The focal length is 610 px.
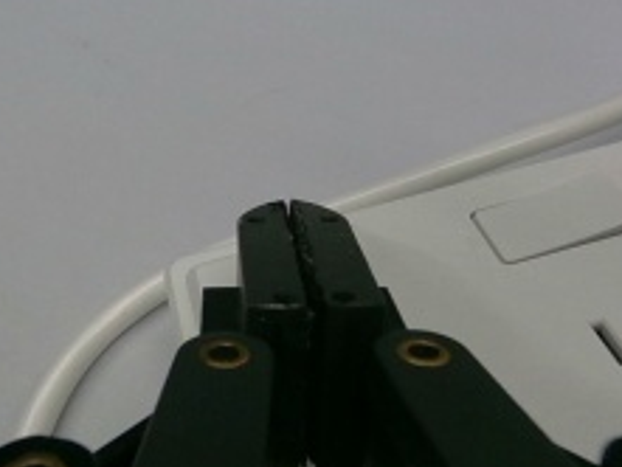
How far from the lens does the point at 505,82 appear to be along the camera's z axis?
192mm

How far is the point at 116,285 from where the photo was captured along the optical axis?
0.482 feet

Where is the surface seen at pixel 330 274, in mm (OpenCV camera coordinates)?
(2, 5, 82)

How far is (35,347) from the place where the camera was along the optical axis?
0.136 metres

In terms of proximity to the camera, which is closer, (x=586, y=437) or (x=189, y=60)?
(x=586, y=437)

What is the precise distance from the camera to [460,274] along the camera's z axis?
0.117m

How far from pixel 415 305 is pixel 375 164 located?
0.067 m

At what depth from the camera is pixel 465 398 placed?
0.065 m

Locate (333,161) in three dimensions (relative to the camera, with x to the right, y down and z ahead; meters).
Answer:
(0.006, -0.020, 0.172)

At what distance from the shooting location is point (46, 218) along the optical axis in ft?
0.530

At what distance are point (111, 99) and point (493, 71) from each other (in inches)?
4.78

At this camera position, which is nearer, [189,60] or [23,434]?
[23,434]

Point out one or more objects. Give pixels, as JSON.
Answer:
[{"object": "cable", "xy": [488, 153]}]

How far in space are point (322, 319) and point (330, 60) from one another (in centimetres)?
14.2

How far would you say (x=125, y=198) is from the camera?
0.165m

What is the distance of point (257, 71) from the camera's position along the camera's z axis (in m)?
0.200

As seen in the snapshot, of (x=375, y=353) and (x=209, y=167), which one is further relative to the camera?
(x=209, y=167)

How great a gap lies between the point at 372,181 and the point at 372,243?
0.159ft
